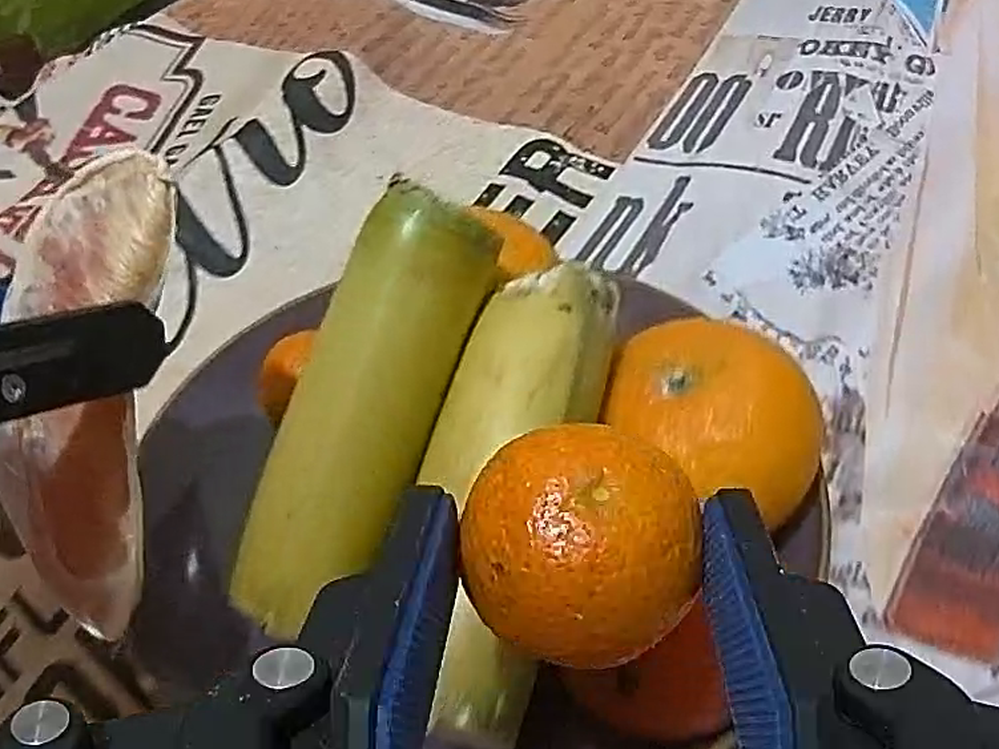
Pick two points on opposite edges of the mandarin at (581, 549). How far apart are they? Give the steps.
Real span ≈ 3.5 cm
Endpoints: (581, 423), (581, 669)
Span in pixels = 669 - 423 = 246 px
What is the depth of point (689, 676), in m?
0.148
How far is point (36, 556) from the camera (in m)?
0.145
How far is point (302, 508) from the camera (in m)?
0.177
